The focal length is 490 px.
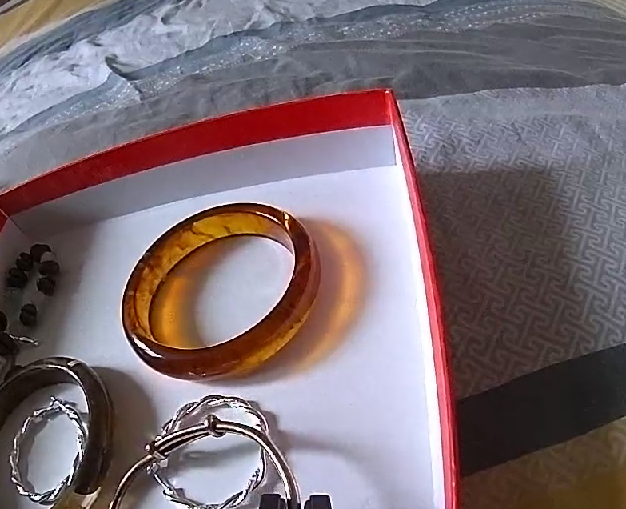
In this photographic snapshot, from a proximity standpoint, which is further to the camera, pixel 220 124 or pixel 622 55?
pixel 622 55

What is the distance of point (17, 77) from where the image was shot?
0.672m

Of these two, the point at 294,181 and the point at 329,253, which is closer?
the point at 329,253

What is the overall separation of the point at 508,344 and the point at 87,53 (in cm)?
68.4

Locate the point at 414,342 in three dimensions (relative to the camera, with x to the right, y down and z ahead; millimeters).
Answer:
(33, 27, 154)

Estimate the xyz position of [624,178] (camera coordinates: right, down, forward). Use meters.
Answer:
(0.141, -0.044, 0.195)

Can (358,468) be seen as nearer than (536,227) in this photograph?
Yes

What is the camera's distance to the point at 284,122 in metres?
0.201

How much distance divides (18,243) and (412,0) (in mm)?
444

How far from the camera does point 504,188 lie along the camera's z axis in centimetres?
19.9

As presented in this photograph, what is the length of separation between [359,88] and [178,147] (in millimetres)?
126

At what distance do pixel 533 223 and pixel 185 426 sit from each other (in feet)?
0.488

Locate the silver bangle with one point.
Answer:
[194, 506]

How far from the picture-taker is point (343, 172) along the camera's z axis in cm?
21.5

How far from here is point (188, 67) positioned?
0.409m

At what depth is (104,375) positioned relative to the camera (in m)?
0.169

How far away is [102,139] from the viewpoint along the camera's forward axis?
1.067 ft

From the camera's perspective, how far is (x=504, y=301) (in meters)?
0.156
